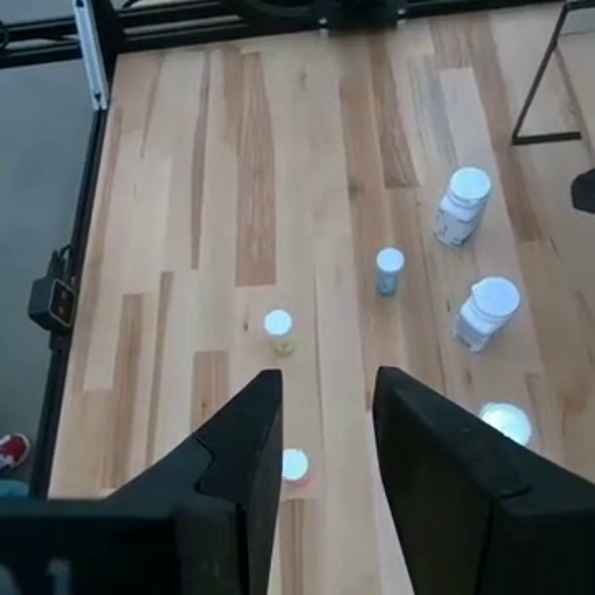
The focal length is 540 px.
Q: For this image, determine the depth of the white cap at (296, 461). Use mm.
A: About 456 mm from the camera.
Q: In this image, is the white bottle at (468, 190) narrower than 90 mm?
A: Yes.
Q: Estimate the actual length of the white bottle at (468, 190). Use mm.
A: My estimate is 88 mm.
